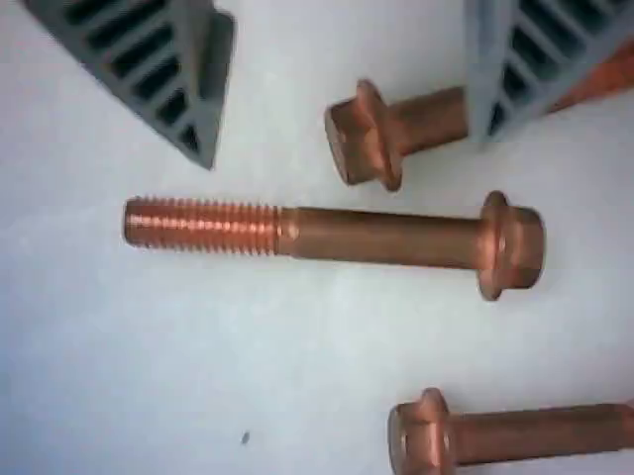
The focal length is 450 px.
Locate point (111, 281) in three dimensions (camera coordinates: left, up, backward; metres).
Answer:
(0.108, -0.028, -0.250)

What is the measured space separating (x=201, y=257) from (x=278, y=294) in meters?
0.05

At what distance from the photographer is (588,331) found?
0.24 m

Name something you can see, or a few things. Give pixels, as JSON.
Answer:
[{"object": "copper bolt", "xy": [337, 237]}, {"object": "white sheet", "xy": [150, 376]}]

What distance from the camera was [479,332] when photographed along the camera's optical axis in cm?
24.1

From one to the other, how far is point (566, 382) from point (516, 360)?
0.03 meters

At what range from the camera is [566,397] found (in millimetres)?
235

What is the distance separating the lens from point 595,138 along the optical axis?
0.24 meters

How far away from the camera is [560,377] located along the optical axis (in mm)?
236

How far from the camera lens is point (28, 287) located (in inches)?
9.93

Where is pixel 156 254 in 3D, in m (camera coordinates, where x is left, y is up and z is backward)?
(0.083, -0.013, -0.250)

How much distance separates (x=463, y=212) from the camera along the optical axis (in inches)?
9.74

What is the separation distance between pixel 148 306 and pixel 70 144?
0.332ft

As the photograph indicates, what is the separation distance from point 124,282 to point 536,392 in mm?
228

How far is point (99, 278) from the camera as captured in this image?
0.25 m
